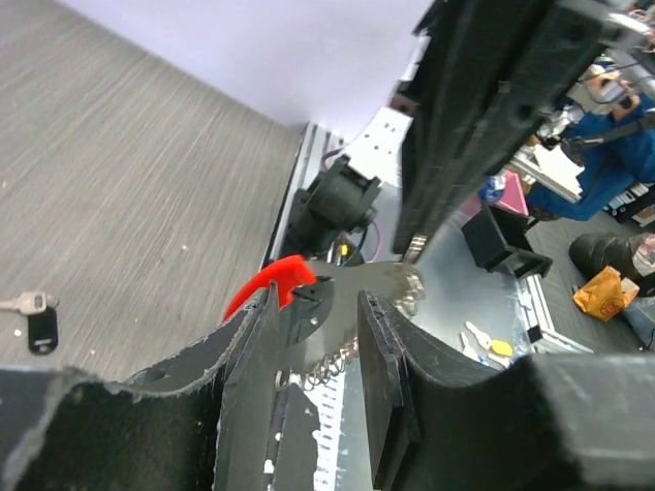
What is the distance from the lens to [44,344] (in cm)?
35.6

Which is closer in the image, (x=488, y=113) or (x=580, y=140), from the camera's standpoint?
(x=488, y=113)

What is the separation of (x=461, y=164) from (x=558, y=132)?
4.459ft

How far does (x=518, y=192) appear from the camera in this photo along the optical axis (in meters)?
0.918

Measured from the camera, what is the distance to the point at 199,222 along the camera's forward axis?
525 millimetres

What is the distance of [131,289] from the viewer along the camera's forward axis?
1.397 feet

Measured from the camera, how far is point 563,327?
2.405 meters

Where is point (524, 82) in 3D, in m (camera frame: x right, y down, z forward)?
(0.080, -0.067, 0.164)

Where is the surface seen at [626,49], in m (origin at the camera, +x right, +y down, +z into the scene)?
(0.122, -0.080, 0.163)

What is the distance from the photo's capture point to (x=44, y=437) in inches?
1.19

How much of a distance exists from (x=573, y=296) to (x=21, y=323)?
10.132 feet

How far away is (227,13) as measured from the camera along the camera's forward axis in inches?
25.93

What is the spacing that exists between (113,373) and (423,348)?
1.218 ft

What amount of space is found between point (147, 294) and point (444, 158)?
362mm

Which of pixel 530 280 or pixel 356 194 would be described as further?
pixel 530 280

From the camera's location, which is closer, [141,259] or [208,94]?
[141,259]

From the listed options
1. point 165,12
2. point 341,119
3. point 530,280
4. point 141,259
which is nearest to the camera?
point 141,259

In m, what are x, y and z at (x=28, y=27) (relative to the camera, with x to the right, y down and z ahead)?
(-0.428, -0.312, 0.577)

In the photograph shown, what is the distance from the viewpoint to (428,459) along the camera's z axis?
0.214 feet

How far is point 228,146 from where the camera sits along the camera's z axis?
644mm

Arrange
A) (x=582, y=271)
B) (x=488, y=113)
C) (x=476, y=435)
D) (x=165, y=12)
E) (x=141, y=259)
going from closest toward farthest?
1. (x=476, y=435)
2. (x=488, y=113)
3. (x=141, y=259)
4. (x=165, y=12)
5. (x=582, y=271)

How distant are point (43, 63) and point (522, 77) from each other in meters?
0.633

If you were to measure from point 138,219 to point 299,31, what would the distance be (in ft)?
1.368
